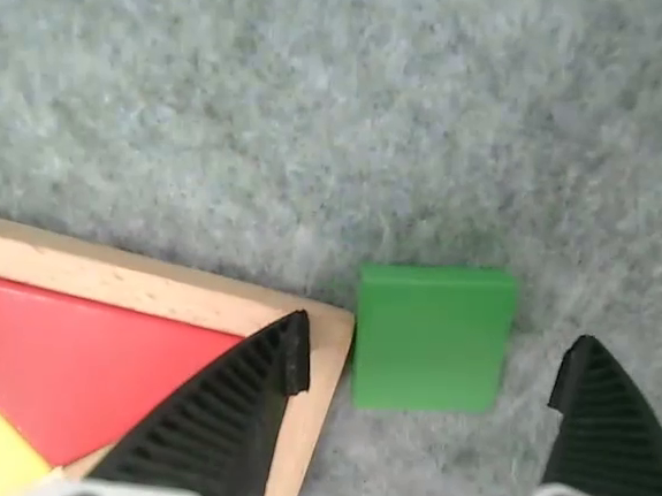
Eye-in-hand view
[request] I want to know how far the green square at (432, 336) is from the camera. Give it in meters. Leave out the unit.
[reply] 0.122
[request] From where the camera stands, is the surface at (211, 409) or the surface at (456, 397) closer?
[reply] surface at (211, 409)
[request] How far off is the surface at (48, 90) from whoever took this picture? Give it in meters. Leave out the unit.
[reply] 0.109
